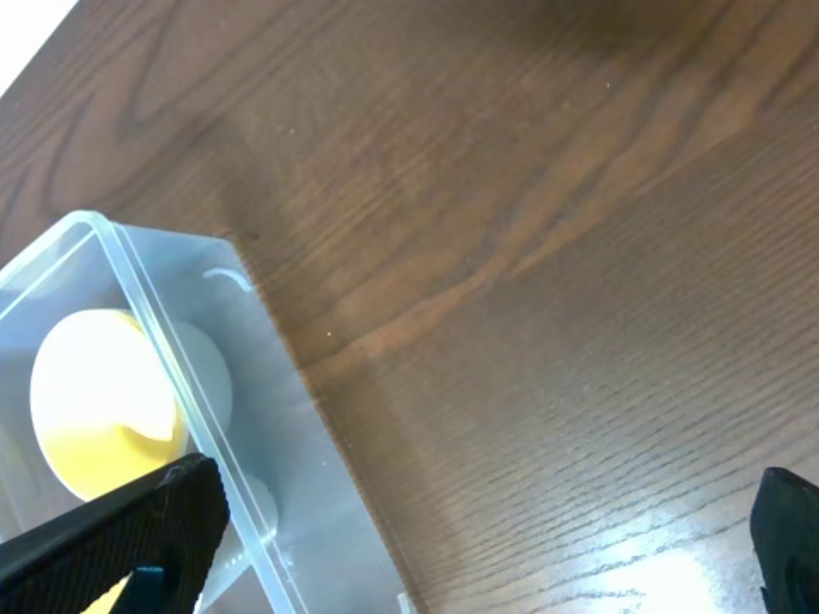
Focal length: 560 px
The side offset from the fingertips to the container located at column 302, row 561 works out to 0.119 meters left.
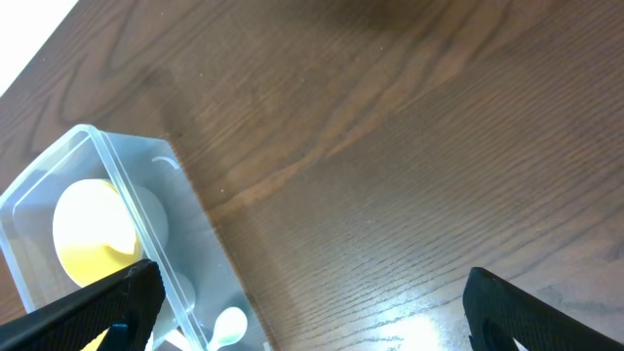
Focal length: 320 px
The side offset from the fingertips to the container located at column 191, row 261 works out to 0.136 meters left.
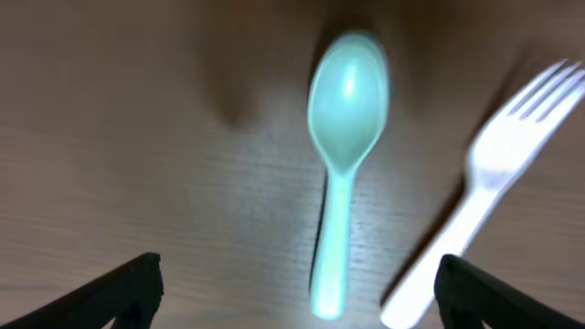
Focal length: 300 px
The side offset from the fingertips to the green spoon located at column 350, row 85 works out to 0.023 meters right.
